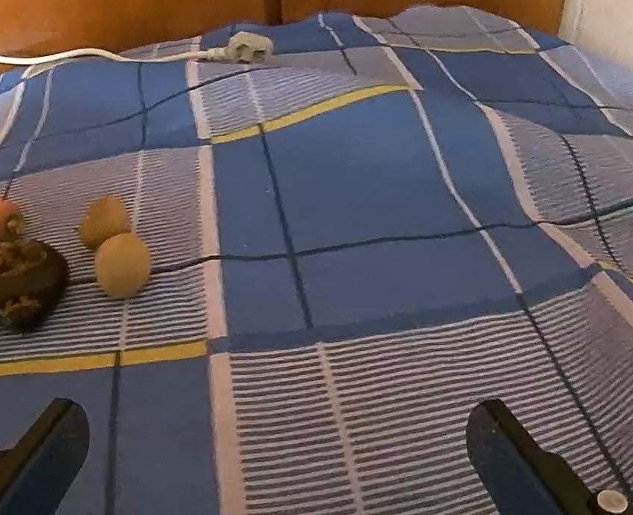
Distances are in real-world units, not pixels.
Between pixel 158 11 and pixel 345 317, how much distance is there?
1.306ft

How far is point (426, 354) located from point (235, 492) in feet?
0.28

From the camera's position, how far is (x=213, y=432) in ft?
0.47

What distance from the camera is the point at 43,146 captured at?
279 millimetres

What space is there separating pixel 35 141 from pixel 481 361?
0.32 meters

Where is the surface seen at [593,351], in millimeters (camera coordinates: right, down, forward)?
(116, 38, 163)

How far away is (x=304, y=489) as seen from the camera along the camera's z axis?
13.0 centimetres

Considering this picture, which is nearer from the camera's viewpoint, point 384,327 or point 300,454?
point 300,454

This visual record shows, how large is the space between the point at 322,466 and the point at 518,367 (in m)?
0.09

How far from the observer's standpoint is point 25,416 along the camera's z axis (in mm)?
142

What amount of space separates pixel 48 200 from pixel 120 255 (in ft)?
0.33

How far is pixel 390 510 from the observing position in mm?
125

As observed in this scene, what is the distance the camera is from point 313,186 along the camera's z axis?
0.24 metres

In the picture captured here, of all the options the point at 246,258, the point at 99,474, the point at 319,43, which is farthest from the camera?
the point at 319,43

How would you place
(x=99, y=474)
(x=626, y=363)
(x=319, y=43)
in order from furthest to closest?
1. (x=319, y=43)
2. (x=626, y=363)
3. (x=99, y=474)

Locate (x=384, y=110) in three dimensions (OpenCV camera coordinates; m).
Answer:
(0.041, -0.086, 0.258)

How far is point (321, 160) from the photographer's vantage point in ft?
0.85

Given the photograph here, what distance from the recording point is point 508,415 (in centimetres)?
9.1

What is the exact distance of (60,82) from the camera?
326 millimetres

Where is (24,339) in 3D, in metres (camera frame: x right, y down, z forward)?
(-0.126, 0.036, 0.169)

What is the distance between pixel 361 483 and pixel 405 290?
8.6 centimetres

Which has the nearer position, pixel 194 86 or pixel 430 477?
pixel 430 477

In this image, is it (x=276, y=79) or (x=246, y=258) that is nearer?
(x=246, y=258)
